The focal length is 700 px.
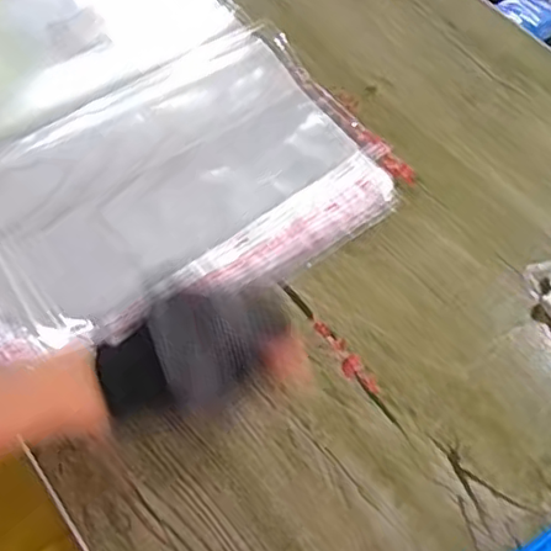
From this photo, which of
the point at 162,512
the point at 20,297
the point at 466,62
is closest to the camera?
the point at 162,512

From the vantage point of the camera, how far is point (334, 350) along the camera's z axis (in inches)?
20.88

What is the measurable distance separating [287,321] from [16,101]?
1.167ft

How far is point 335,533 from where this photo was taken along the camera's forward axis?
47.5 centimetres

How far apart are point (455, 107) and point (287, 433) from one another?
34.6 centimetres

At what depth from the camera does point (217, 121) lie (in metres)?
0.618

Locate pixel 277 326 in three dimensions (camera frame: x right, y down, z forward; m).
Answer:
(0.002, 0.030, 0.431)

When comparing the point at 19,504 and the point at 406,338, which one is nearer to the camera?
the point at 406,338

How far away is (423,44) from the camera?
2.262 ft

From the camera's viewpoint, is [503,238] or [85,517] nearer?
[85,517]

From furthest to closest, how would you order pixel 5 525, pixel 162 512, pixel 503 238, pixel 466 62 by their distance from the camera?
1. pixel 5 525
2. pixel 466 62
3. pixel 503 238
4. pixel 162 512

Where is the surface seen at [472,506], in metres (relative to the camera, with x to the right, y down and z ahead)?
(0.131, 0.152, 0.481)

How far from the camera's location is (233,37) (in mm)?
650

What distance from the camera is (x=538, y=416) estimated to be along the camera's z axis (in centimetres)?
51.1

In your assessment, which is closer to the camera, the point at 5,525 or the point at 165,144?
the point at 165,144

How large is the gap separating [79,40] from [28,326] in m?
0.294

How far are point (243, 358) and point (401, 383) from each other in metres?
0.145

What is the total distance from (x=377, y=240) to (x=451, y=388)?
0.426 feet

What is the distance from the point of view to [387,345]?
1.754 feet

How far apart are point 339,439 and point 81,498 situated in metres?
0.177

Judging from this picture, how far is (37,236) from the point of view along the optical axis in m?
0.557

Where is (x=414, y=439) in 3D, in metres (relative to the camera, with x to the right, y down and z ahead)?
(0.097, 0.113, 0.501)

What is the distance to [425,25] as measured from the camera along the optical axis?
70.3cm
